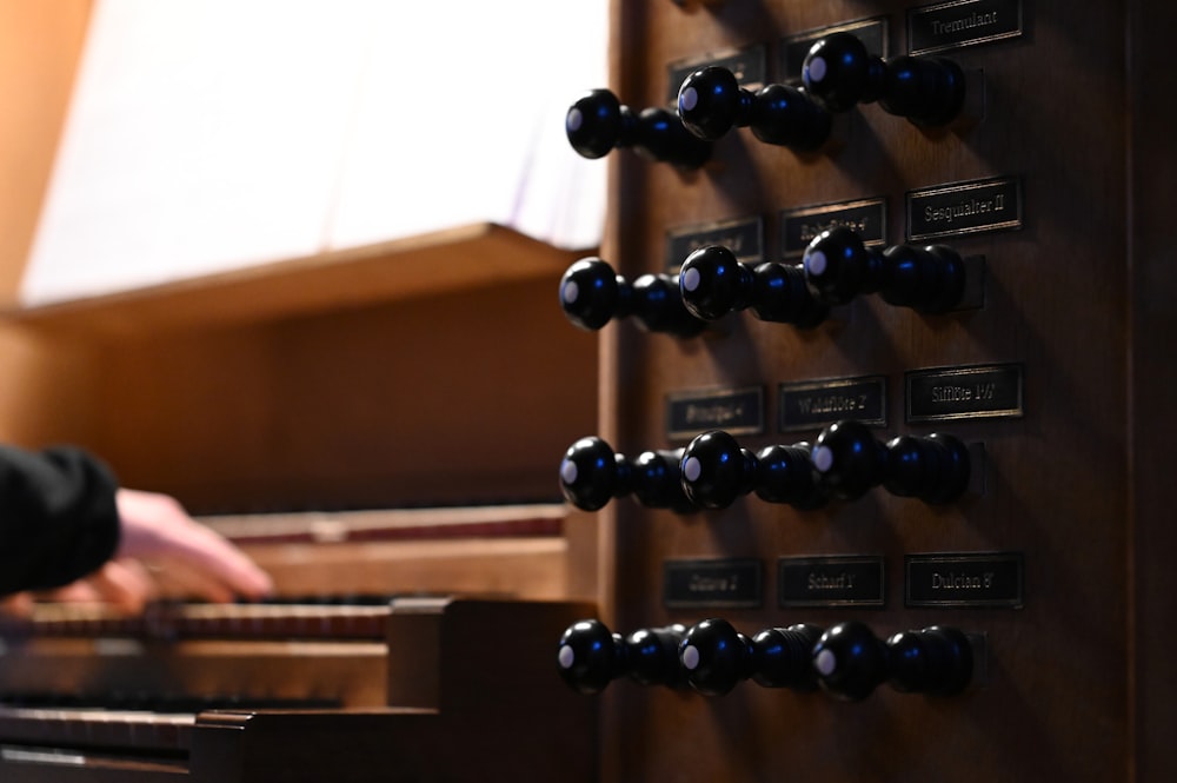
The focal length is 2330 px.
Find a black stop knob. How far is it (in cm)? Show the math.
Location: (883, 272)
Edge pixels: (802, 261), (964, 283)
Span in the image = sqrt((964 - 802)**2 + (283 - 261)**2) = 163 px
Real span ~ 7.0 cm
Depth = focal length * real span / span in the image = 2330 * 7.0 / 163 = 100.1 cm
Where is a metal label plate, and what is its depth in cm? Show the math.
Location: (966, 579)
Edge pixels: (906, 579), (1024, 581)
Span in the image = sqrt((1024 - 906)**2 + (581 - 579)**2) = 118 px
Real span ~ 5.1 cm
Depth = focal length * real span / span in the image = 2330 * 5.1 / 118 = 100.7 cm
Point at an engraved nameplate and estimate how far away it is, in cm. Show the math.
Location: (965, 392)
Edge pixels: (906, 397), (1024, 389)
Span in the image = sqrt((1024 - 906)**2 + (397 - 389)**2) = 118 px
Real span ~ 5.1 cm
Depth = focal length * real span / span in the image = 2330 * 5.1 / 118 = 100.7 cm
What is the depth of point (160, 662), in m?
1.324
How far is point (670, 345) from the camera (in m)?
1.139
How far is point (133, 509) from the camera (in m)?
1.379
